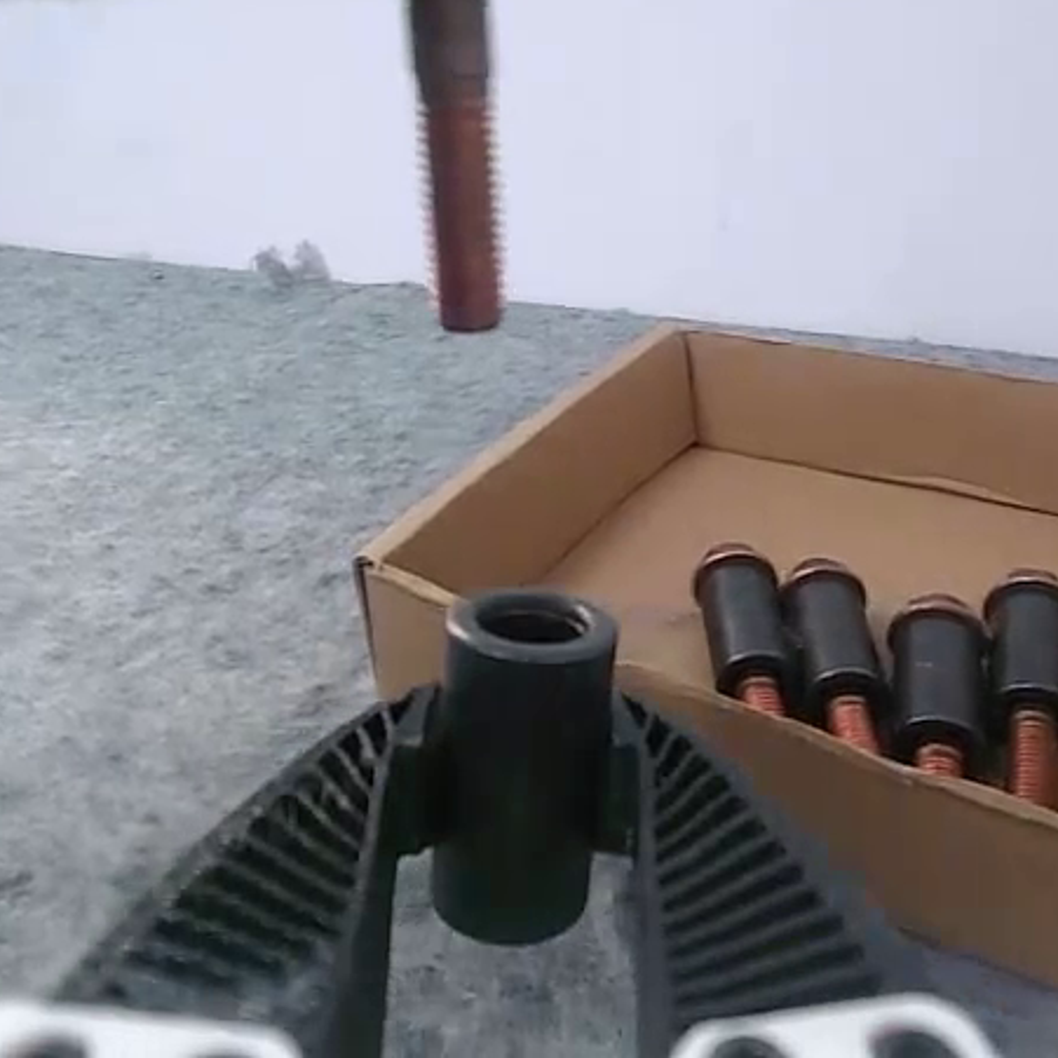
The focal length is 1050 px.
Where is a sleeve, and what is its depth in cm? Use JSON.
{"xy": [526, 683], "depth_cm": 10.9}
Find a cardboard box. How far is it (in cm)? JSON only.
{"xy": [918, 435], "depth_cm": 30.4}
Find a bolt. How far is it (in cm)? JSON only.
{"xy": [456, 144], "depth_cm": 11.6}
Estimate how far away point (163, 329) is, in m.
0.47
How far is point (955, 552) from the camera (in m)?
0.28
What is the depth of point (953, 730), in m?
0.21
